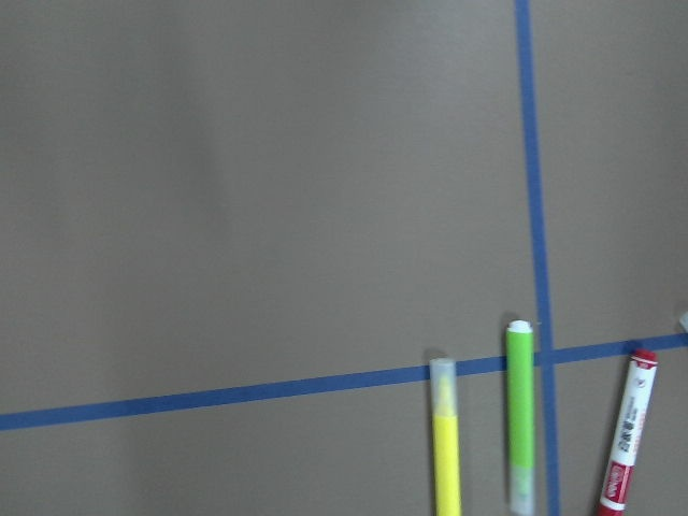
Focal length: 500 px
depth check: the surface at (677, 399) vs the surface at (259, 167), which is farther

the surface at (677, 399)

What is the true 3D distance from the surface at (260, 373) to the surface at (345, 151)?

146 millimetres

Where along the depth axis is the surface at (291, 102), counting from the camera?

294 millimetres

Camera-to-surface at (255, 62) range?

289 millimetres

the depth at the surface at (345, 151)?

301 millimetres

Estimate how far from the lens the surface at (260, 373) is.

308 millimetres

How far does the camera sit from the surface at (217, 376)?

305 millimetres

